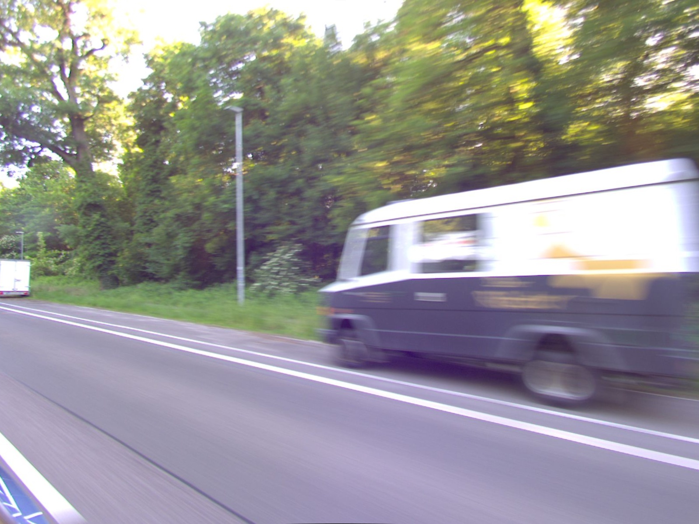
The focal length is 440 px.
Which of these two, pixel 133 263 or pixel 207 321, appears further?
pixel 133 263

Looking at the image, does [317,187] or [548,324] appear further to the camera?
[317,187]

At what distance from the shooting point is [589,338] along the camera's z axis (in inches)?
210

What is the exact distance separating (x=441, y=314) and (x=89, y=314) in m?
15.9

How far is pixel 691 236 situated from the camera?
14.4ft

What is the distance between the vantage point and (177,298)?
2337 centimetres

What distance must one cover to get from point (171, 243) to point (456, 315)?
2333cm

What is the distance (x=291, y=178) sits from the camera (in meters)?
20.5

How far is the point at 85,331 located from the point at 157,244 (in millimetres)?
16819

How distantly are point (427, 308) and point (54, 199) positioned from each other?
54500 millimetres

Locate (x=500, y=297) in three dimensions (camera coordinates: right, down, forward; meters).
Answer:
(1.89, 0.44, 5.51)

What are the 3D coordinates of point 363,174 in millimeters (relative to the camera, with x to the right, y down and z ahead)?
(447, -2711, 13860)

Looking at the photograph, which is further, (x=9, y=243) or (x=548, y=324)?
(x=9, y=243)

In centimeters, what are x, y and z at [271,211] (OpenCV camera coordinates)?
(-347, -217, 1929)

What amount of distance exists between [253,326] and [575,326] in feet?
29.9

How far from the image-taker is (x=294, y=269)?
19.1 meters

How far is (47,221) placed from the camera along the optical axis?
47.8 meters

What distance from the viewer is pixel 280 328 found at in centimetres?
1194

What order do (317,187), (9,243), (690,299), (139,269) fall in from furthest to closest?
(9,243)
(139,269)
(317,187)
(690,299)

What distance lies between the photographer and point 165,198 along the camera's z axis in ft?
95.7

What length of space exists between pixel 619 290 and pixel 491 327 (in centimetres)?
148

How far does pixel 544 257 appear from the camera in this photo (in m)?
5.23

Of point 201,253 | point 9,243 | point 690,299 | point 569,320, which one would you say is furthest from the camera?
point 9,243
